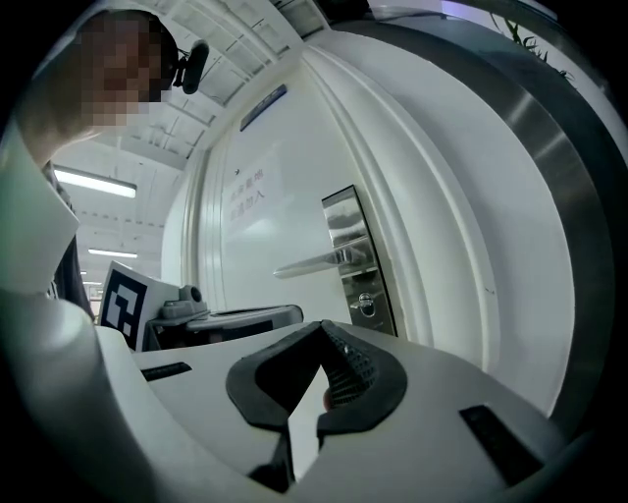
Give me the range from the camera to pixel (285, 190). Approximately 33.7 centimeters.
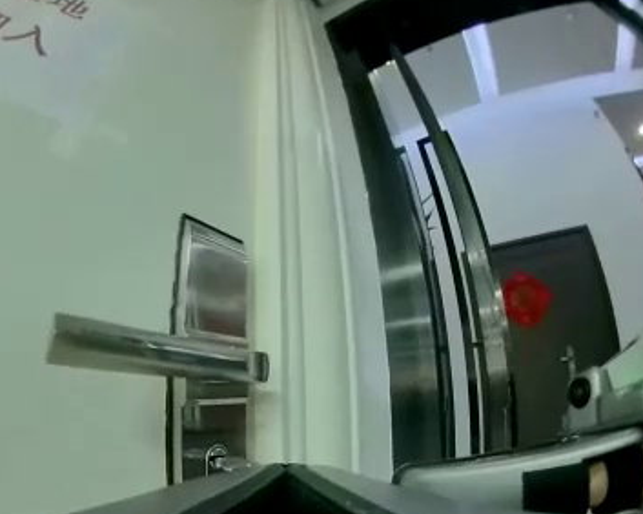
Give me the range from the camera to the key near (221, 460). Approximately 15.3 centimeters.
